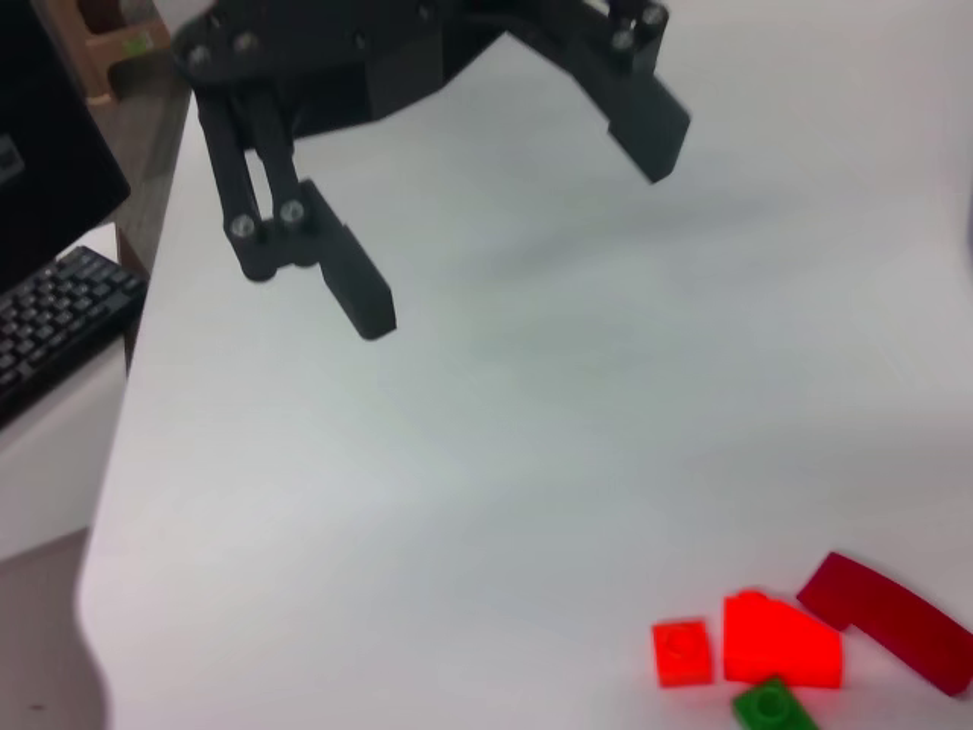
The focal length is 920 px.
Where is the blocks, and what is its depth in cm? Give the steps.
Pixel: (791, 641)
Endpoints: (780, 678), (785, 602)
Apparent size = √((785 - 780)² + (678 - 602)²) = 76 px
Actual size ≈ 2.1 cm
Depth = focal length · actual size / apparent size = 920 · 2.1 / 76 = 25.4 cm
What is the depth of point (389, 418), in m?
0.366
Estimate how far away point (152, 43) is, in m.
2.304
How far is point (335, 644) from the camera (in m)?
0.307
